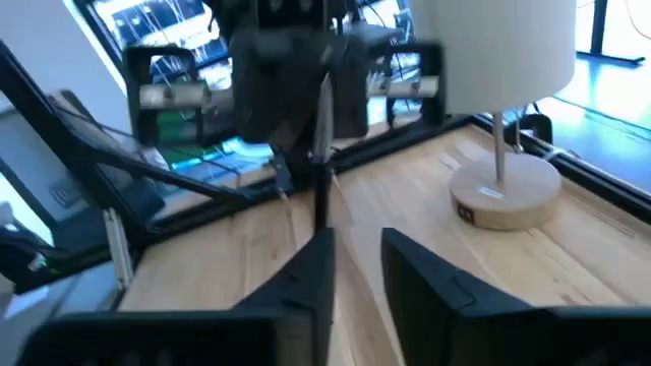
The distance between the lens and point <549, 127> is 21.9 inches.
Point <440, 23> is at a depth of 12.5 inches.
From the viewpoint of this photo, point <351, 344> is 14.3 inches away.
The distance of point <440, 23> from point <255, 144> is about 9.6 inches.
